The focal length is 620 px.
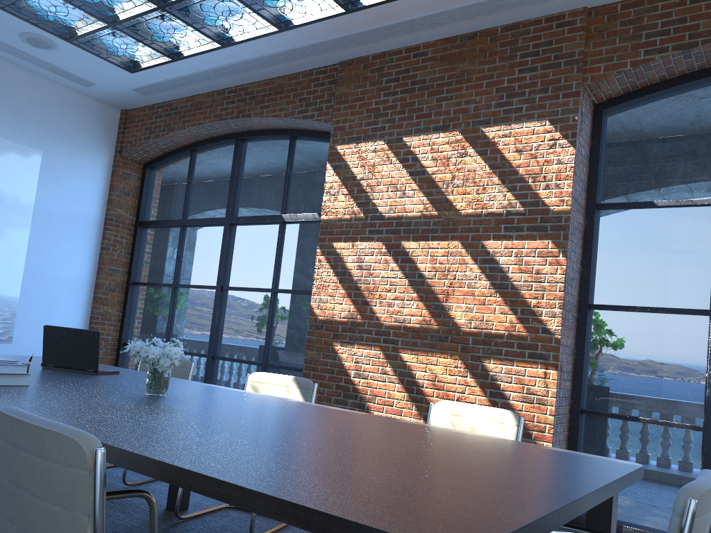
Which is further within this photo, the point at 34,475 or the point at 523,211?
the point at 523,211

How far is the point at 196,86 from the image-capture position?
23.8 feet

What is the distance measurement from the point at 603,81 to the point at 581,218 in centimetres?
106

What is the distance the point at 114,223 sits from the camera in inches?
323

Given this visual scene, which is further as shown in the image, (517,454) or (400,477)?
(517,454)

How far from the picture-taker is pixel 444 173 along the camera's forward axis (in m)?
5.33

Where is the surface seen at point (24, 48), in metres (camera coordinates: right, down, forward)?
(-3.62, -2.65, 6.74)

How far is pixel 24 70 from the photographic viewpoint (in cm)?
730

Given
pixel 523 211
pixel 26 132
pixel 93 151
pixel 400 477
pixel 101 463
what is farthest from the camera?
pixel 93 151

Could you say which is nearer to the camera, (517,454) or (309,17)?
(517,454)

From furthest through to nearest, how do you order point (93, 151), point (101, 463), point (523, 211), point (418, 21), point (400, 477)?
point (93, 151), point (418, 21), point (523, 211), point (400, 477), point (101, 463)

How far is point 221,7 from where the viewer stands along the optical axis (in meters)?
5.46

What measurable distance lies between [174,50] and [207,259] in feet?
8.08

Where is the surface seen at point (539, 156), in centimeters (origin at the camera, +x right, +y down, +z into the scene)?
(145, -106, 486)

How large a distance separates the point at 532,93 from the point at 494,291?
1.64 meters

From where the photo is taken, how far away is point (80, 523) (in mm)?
1319

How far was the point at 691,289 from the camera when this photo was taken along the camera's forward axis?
4552 mm

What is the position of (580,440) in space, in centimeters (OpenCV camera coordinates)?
(178, 118, 485)

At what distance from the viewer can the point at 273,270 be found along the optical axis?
6.99 meters

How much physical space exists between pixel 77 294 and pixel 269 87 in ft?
12.1

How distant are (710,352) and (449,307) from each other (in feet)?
6.50

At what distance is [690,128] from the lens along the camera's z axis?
4.71m

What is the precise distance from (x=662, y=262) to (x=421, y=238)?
1913mm
